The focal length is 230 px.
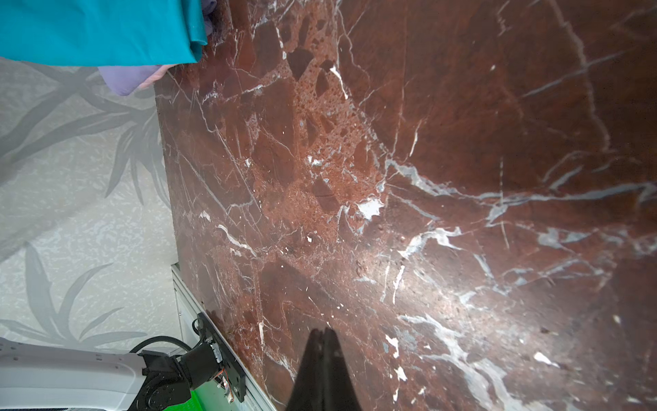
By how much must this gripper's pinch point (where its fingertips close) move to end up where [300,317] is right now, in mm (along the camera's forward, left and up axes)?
(167, 21, -67)

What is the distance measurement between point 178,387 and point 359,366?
0.368 meters

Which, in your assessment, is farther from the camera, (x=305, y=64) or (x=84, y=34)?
(x=84, y=34)

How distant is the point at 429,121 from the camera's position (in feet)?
0.444

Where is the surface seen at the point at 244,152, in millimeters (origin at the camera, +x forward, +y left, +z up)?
(284, 94, 62)

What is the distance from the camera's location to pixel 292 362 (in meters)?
0.294

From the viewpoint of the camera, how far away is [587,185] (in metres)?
0.098

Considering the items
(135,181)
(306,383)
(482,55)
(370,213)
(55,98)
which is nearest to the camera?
(306,383)

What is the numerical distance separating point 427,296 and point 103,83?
0.703 meters

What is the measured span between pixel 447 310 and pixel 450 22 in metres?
0.154

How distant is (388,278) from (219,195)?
285 mm

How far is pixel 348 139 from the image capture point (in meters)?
0.176

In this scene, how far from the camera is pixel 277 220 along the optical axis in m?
0.261

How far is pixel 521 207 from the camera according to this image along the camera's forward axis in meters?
0.113

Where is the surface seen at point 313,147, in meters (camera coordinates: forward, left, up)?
(0.203, 0.006, 0.048)

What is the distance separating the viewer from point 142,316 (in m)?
0.660

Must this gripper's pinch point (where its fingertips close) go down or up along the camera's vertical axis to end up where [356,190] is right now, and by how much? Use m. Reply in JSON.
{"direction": "up", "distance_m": 0.062}

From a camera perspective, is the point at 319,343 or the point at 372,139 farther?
the point at 372,139

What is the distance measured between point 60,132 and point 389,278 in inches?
26.71

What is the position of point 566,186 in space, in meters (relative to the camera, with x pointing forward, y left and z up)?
(0.102, -0.109, 0.008)

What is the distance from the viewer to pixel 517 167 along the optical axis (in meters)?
0.112

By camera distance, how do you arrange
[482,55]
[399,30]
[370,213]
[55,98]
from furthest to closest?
[55,98]
[370,213]
[399,30]
[482,55]

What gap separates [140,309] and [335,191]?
0.751 meters

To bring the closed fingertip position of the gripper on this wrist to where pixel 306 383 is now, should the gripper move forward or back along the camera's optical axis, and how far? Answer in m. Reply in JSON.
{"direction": "back", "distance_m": 0.029}

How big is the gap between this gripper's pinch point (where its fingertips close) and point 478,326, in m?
0.104

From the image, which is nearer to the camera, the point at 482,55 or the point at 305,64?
the point at 482,55

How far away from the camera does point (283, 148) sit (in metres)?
0.231
